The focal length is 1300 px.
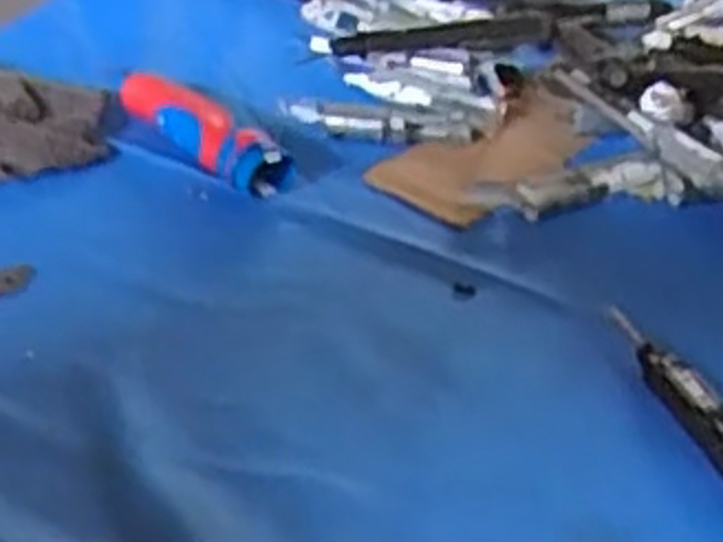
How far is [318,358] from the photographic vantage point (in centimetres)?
57.0

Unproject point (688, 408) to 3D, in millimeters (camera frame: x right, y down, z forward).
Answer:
(130, 55, 534)

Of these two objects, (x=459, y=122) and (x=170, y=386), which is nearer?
(x=170, y=386)

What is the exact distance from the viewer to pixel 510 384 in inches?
21.86

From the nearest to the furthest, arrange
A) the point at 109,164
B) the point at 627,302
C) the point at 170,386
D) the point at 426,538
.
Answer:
the point at 426,538
the point at 170,386
the point at 627,302
the point at 109,164

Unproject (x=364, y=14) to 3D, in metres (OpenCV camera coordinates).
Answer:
(0.002, -0.164, 0.824)

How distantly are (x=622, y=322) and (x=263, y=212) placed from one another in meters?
0.19

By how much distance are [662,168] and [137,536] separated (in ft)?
1.17

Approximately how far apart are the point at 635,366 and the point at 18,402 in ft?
0.85

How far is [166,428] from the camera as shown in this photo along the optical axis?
0.52m

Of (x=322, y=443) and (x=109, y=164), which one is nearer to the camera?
(x=322, y=443)

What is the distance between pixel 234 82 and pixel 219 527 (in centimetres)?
35.0

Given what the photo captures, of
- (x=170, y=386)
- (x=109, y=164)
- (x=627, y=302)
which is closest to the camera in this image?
(x=170, y=386)

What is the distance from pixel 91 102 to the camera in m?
0.71

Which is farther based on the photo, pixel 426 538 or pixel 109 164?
pixel 109 164

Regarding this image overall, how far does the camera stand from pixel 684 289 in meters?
0.61

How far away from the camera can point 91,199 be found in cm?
66.1

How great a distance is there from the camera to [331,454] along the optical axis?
52.1 centimetres

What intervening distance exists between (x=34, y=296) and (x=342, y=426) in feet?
0.53

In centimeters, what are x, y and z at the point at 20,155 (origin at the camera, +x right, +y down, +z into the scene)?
(-17.8, -6.0, 66.3)

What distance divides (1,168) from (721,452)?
37.6 cm

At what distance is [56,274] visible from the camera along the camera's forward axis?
1.989 feet

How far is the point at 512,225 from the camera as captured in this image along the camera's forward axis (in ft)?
2.14
